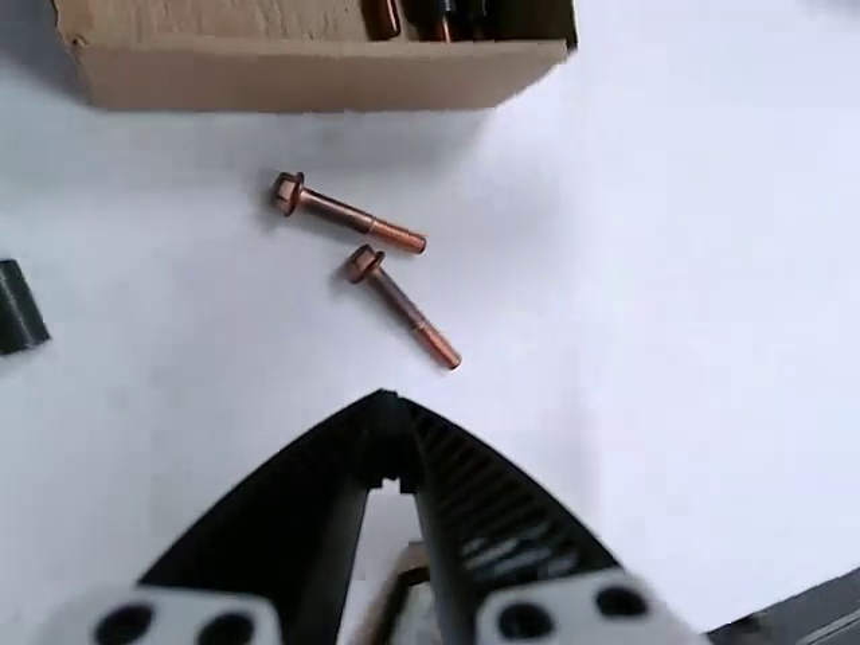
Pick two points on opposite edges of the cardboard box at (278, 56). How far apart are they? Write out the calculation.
Actual size ≈ 18.2 cm
Opposite edges: (74, 56), (565, 56)
Size in pixels = 565 − 74 = 491 px
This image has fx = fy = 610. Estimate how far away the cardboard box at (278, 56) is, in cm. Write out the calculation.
Distance from the camera = focal length × actual size / size in pixels = 610 × 18.2 / 491 = 22.6 cm
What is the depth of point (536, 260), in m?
0.324
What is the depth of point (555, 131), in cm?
33.2
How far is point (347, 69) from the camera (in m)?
0.233
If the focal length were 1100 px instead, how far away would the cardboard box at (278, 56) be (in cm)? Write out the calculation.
Distance from the camera = focal length × actual size / size in pixels = 1100 × 18.2 / 491 = 40.8 cm
